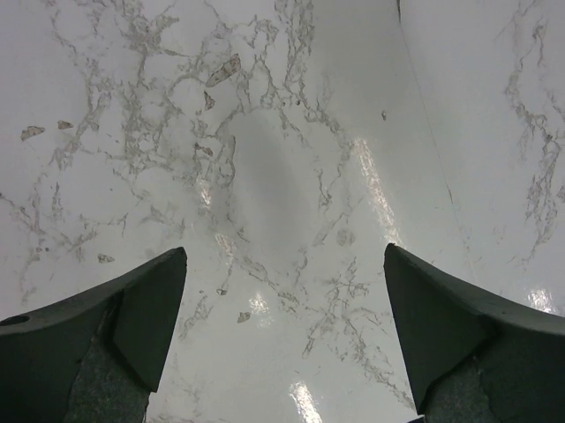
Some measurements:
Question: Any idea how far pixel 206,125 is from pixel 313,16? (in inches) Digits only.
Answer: 3.7

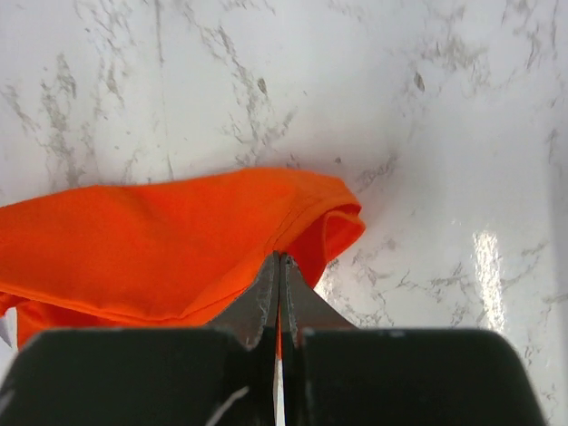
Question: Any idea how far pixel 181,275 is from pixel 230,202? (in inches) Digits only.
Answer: 2.9

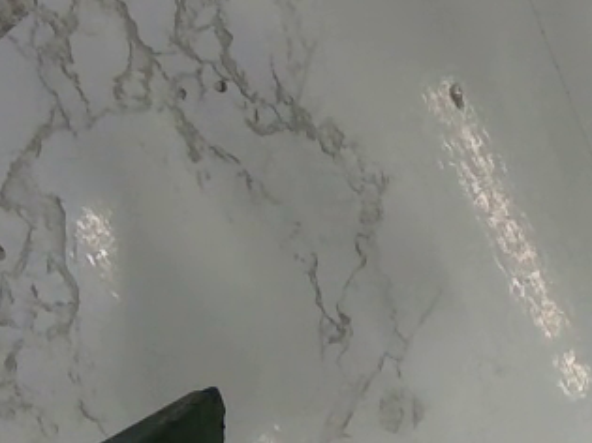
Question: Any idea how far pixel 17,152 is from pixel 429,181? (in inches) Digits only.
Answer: 3.8

